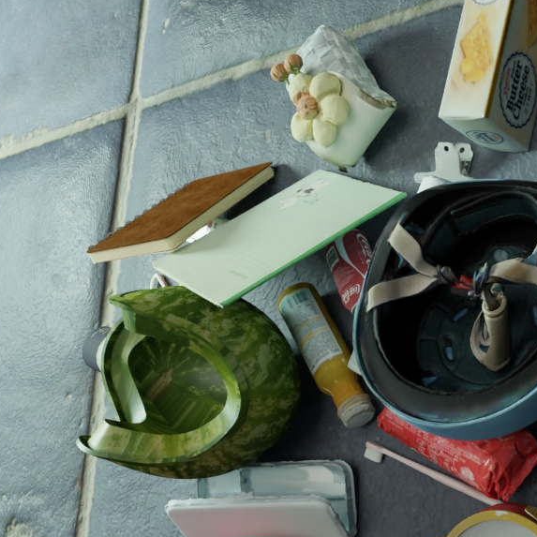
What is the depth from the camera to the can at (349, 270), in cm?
100.0
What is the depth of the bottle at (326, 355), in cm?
99.9
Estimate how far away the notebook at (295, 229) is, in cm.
98.3
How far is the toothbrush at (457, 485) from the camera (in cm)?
90.2
